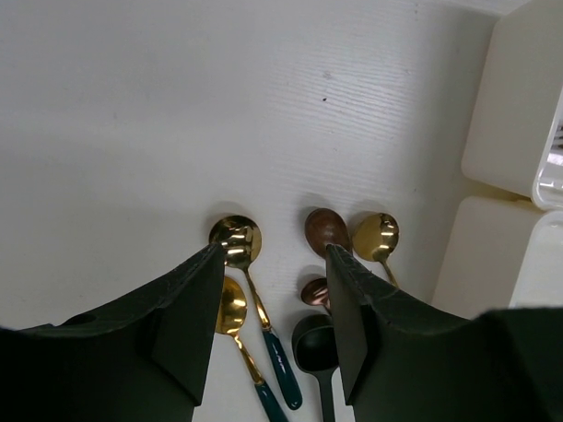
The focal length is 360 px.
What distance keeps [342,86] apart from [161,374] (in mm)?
238

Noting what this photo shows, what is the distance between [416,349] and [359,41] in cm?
26.1

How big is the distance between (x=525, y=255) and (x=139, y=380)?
0.218 meters

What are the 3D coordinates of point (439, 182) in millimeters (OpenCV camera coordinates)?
(130, -23, 293)

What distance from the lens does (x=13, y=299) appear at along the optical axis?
0.881 ft

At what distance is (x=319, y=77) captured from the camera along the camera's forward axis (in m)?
0.264

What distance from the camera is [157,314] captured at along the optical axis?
0.079m

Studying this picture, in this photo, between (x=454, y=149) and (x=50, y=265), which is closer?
(x=50, y=265)

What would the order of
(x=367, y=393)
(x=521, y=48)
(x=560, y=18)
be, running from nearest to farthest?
(x=367, y=393) < (x=560, y=18) < (x=521, y=48)

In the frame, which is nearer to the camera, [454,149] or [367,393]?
[367,393]

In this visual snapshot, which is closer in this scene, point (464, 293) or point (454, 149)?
point (464, 293)

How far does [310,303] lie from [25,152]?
234mm

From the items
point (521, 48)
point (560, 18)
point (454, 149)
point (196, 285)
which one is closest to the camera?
point (196, 285)

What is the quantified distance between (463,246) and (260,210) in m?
0.159

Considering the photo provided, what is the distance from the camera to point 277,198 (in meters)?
0.278

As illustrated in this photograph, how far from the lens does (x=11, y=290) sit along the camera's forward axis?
267 mm

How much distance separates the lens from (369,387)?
7.4 centimetres

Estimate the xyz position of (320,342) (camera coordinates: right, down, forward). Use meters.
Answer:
(0.031, 0.105, 0.288)

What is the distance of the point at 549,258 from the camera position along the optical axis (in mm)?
317

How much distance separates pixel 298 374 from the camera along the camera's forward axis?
1.026 ft

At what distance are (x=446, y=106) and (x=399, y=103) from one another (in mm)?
39

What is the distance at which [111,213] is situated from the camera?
265mm

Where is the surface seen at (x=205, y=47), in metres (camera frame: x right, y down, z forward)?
(-0.052, -0.113, 0.250)
